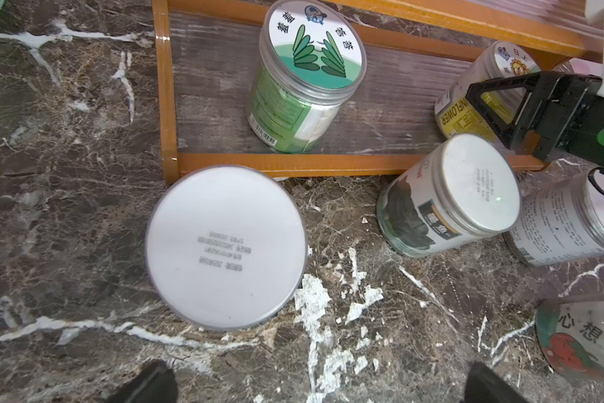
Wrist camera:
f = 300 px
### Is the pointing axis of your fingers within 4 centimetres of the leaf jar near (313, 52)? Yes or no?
no

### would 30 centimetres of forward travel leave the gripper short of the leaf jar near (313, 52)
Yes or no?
no

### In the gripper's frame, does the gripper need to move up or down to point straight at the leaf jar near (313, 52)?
up

